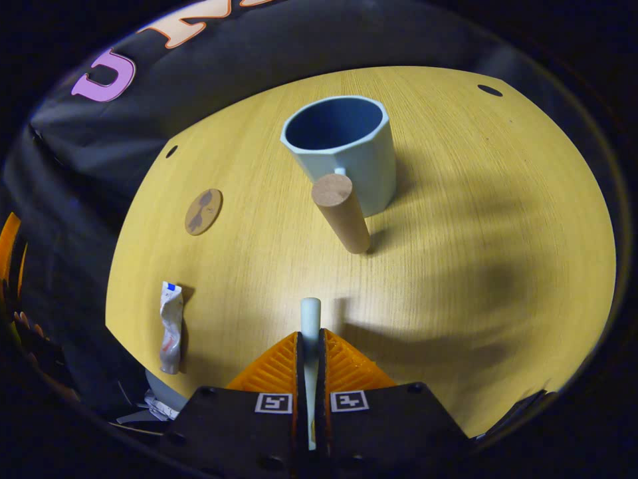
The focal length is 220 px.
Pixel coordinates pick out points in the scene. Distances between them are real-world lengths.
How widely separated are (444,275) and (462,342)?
7.1 centimetres

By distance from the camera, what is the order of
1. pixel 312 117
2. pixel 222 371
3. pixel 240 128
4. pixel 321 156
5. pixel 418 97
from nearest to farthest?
pixel 321 156 → pixel 312 117 → pixel 222 371 → pixel 418 97 → pixel 240 128

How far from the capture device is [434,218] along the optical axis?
18.0 cm

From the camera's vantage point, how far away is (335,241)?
0.208m

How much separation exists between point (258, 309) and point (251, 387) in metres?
0.146

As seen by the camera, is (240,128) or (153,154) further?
(153,154)

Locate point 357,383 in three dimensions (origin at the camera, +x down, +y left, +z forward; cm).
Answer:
(7.3, -1.8, 7.5)

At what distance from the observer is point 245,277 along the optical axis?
230 millimetres

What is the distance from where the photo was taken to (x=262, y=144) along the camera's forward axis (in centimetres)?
31.4

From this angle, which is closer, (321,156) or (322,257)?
(321,156)

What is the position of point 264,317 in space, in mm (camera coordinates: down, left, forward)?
(93, 57, 204)

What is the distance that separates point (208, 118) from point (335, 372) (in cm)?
72.4

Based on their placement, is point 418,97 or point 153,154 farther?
point 153,154

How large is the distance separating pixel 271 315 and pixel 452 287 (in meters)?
0.176

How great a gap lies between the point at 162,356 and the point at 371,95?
1.861ft

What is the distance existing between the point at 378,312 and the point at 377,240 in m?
0.074

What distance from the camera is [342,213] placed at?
11.5 centimetres

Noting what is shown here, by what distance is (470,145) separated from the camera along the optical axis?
0.187 metres

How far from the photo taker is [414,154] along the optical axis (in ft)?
0.690

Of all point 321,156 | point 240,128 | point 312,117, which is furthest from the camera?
point 240,128

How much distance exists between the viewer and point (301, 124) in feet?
0.502

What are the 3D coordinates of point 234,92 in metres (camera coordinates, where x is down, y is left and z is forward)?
(-0.467, 0.226, 0.423)

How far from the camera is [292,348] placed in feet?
0.369
